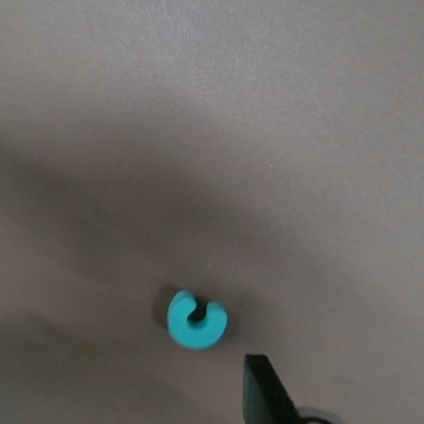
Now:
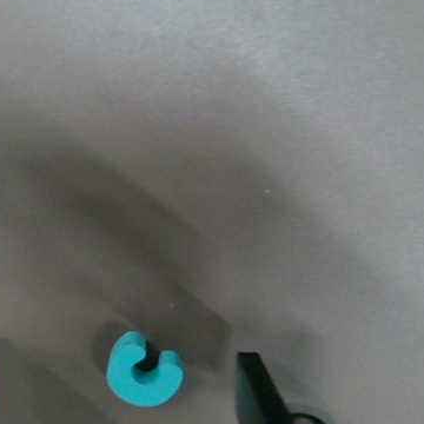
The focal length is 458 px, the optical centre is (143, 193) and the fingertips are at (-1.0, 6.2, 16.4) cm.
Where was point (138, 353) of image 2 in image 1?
[189, 307]
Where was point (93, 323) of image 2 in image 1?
[151, 286]
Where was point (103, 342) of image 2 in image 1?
[161, 300]
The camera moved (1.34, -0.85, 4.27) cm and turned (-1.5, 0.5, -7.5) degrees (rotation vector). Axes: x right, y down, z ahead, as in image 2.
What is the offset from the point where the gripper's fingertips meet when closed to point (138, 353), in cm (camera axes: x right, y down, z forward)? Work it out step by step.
Match in image 1: (189, 307)
Lens distortion: small
Without the rotation = (189, 307) rotated by (1.5, -0.5, 7.5) degrees = (170, 299)
Parallax in y = 299 - 353 = -54 px
Pixels from centre = 299 - 193 = 106 px
Depth = (focal length × move down - pixels from centre × move ahead) / parallax = (458 × (-0.85) - 106 × 4.27) / (-54) = (-389.3 - 452.62) / (-54) = -841.92 / (-54) = 15.6 cm
Right of the camera = (x - centre x) × depth / focal length = (138 - 143) × 15.6 / 458 = -0.2 cm
Down from the camera = (y - centre y) × depth / focal length = (353 - 193) × 15.6 / 458 = 5.4 cm
From the fingertips = (right, down, depth) - fingertips = (-0.2, 5.4, 15.6) - (-1.0, 6.2, 16.4) = (0.8, -0.8, -0.8) cm
Is that point where the fingertips would close? yes
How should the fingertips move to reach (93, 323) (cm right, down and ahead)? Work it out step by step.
Match in image 1: (151, 286)
Lens distortion: small
Without the rotation = (151, 286) rotated by (1.5, -0.5, 7.5) degrees = (136, 274)
Parallax in y = 274 - 323 = -49 px
Pixels from centre = 274 - 193 = 81 px
Depth = (focal length × move down - pixels from centre × move ahead) / parallax = (458 × (-0.85) - 81 × 4.27) / (-49) = (-389.3 - 345.87) / (-49) = -735.17 / (-49) = 15.0 cm
Right of the camera = (x - centre x) × depth / focal length = (93 - 143) × 15.0 / 458 = -1.6 cm
Down from the camera = (y - centre y) × depth / focal length = (323 - 193) × 15.0 / 458 = 4.3 cm
From the fingertips = (right, down, depth) - fingertips = (-1.6, 4.3, 15.0) - (-1.0, 6.2, 16.4) = (-0.6, -1.9, -1.4) cm
Is that point where the fingertips would close? no
